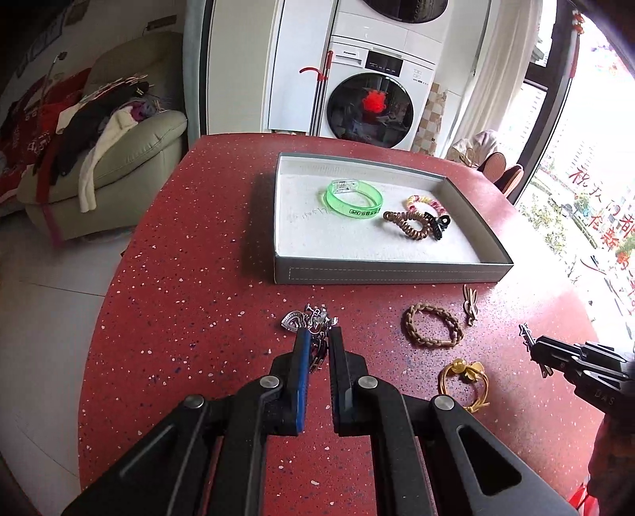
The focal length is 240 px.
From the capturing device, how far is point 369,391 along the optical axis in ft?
0.238

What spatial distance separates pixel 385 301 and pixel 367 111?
1.296 meters

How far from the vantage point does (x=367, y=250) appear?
0.259 m

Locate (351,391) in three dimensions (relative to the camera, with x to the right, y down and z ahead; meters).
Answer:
(0.010, 0.041, 0.076)

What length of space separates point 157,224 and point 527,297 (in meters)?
0.511

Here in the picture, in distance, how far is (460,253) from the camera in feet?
0.943

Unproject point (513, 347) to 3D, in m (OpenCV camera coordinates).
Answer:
(0.219, 0.086, 0.204)

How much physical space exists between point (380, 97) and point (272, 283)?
132.1 cm

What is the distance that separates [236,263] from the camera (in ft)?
0.746

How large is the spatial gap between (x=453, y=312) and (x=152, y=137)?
38.16 inches

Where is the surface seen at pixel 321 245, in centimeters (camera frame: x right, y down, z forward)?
(0.1, -2.7, 25.3)

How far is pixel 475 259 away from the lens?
28.7 cm

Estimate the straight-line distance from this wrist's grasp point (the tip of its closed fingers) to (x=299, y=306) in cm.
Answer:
7.8

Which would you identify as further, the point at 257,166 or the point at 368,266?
the point at 257,166

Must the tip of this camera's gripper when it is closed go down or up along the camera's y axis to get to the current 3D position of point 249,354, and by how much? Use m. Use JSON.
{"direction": "down", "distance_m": 0.027}

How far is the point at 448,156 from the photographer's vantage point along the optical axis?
1.040m

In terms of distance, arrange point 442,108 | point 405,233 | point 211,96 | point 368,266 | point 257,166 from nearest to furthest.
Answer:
point 368,266 → point 405,233 → point 257,166 → point 211,96 → point 442,108

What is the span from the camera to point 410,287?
238 millimetres

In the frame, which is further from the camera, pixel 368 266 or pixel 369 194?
pixel 369 194

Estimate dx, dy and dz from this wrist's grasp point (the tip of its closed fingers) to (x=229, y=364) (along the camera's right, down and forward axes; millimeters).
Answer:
(-67, 34, 34)

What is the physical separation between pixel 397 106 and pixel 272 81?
0.700 m

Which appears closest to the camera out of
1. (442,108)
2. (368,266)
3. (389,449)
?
(389,449)

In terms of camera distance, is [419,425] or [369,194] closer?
[419,425]

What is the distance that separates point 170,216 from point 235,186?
3.98 inches

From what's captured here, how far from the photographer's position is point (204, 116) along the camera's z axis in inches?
33.61

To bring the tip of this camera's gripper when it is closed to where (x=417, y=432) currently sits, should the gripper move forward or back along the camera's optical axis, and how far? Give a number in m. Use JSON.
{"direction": "back", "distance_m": 0.069}

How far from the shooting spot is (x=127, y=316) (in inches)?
6.62
